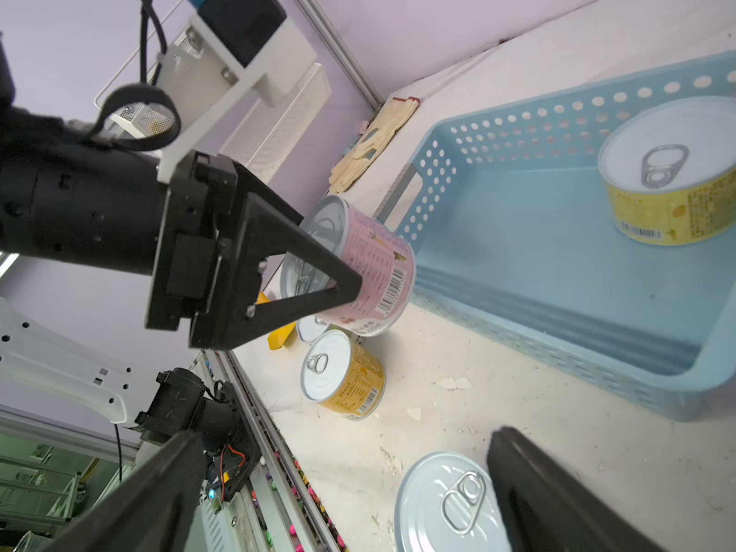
What depth would a depth sensor at the camera report for the point at (473, 157) in inches? Round it.
Answer:
16 in.
What depth would a depth sensor at the camera report for the point at (635, 247) in inches? Round it.
Answer:
10 in.
What depth would a depth sensor at the camera report for the point at (357, 251) in inches? Round it.
Answer:
7 in.
